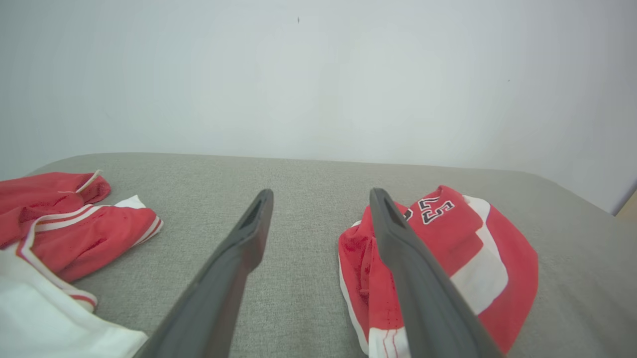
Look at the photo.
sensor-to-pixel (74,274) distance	0.19 metres
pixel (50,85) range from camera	0.48 metres
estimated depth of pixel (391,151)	0.68 metres
